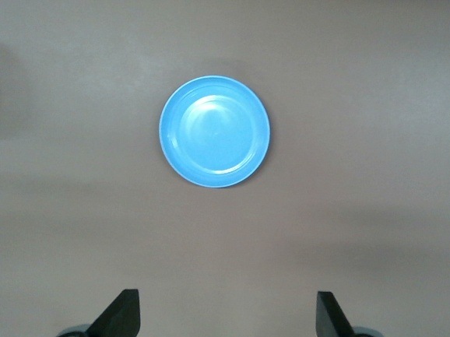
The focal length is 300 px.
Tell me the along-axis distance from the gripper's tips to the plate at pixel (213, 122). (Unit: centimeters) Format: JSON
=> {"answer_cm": 41.5}
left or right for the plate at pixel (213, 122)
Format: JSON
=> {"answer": "left"}
